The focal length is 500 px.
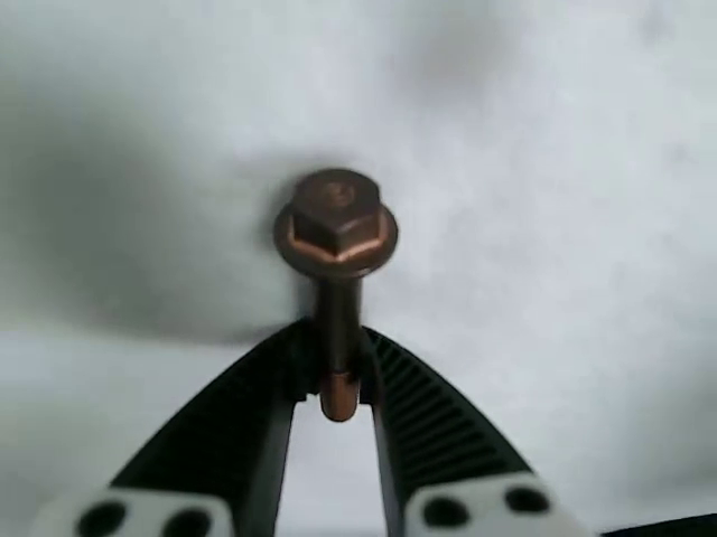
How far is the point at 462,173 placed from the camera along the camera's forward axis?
0.107 m

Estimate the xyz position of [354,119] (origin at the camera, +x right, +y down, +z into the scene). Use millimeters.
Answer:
(-1, -29, 97)

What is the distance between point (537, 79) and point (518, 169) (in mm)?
19

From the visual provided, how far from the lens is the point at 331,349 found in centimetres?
12.6

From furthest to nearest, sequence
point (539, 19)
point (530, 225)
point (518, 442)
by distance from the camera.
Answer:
1. point (518, 442)
2. point (530, 225)
3. point (539, 19)

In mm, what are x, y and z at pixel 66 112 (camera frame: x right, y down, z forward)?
(-54, -29, 93)

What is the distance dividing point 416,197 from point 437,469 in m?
0.056

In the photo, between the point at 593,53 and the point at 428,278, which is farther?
the point at 428,278

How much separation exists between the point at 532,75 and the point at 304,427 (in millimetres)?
133

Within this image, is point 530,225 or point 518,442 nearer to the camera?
point 530,225

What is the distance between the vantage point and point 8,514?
199 mm

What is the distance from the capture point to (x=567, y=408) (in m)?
0.182

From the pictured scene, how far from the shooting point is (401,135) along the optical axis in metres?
0.100

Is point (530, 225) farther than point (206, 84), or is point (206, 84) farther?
point (530, 225)

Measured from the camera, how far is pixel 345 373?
13.1cm

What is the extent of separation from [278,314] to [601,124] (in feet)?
0.288

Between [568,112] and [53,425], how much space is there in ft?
0.561

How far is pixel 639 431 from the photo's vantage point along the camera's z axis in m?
0.198

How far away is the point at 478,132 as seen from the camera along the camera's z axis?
0.101 metres

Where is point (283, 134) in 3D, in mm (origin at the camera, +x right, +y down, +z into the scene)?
(-15, -26, 99)

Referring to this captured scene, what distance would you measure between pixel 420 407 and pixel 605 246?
0.065 meters

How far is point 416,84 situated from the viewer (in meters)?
0.093

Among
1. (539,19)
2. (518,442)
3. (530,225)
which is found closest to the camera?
(539,19)
